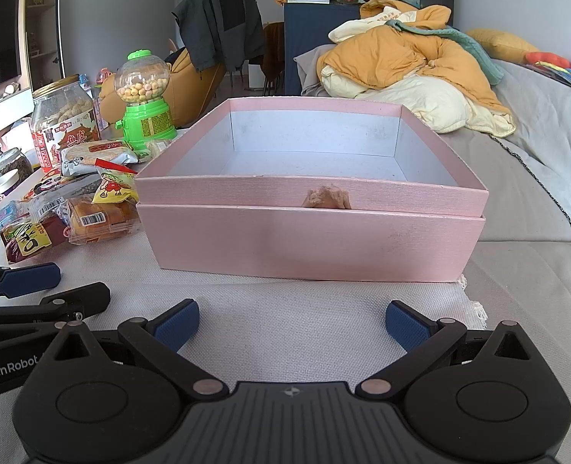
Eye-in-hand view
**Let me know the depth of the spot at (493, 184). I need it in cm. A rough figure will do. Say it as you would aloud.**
forty-four centimetres

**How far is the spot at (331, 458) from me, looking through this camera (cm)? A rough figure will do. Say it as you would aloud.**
four centimetres

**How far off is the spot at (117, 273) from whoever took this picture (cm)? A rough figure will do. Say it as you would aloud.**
seventeen centimetres

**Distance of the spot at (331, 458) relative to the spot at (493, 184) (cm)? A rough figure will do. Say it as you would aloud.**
fifty-eight centimetres

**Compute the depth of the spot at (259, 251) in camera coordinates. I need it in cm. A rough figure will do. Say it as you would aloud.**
fifteen centimetres

